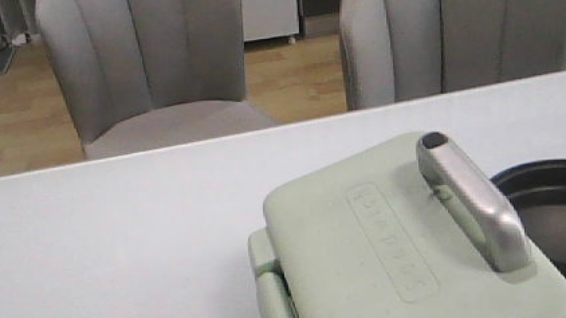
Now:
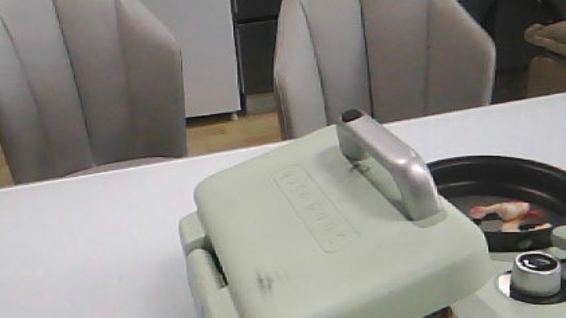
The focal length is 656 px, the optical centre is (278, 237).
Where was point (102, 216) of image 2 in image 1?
[168, 202]
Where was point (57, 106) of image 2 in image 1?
[115, 50]
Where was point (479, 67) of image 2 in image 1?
[563, 14]
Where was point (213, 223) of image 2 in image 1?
[284, 246]
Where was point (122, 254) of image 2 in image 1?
[189, 249]
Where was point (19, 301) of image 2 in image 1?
[92, 301]
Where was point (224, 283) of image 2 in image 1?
out of view
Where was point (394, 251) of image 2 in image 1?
[479, 310]
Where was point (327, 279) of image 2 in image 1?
out of view
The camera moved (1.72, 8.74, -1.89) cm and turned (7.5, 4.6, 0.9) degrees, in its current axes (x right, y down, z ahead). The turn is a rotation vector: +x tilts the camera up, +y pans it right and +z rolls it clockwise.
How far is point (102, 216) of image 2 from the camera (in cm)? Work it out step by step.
Same point in image 1: (168, 202)
Lens distortion: small
With the camera's turn undone = (168, 202) rotated by (-7.5, -4.6, -0.9) degrees = (113, 290)
Shift in y = 290 - 216 = 74 px
Pixels from centre = 290 - 237 = 53 px
Depth = (focal length * move down - pixels from centre * move ahead) / shift = (656 * 8.74 - 53 * (-1.89)) / 74 = (5733.44 - (-100.17)) / 74 = 5833.61 / 74 = 78.8 cm
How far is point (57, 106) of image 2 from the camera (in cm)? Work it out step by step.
Same point in image 1: (115, 50)
Lens distortion: small
With the camera's turn undone = (115, 50) rotated by (-7.5, -4.6, -0.9) degrees = (61, 140)
Shift in y = 140 - 106 = 34 px
Pixels from centre = 140 - 237 = -97 px
Depth = (focal length * move down - pixels from centre * move ahead) / shift = (656 * 8.74 - (-97) * (-1.89)) / 34 = (5733.44 - 183.33) / 34 = 5550.11 / 34 = 163.2 cm
